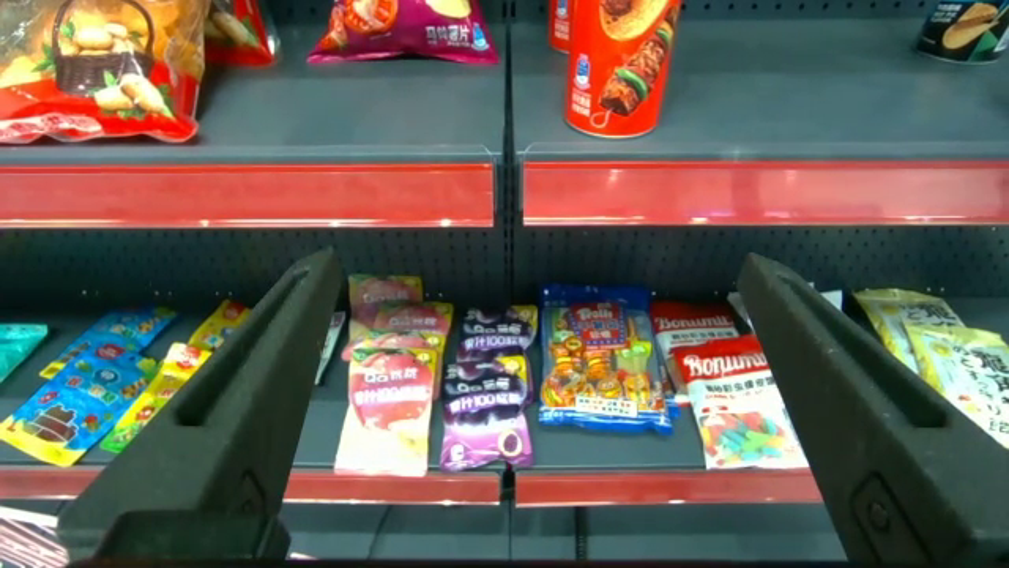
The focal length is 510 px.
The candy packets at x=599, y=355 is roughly 15.4 centimeters across.
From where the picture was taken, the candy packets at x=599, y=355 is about 68.2 centimeters away.
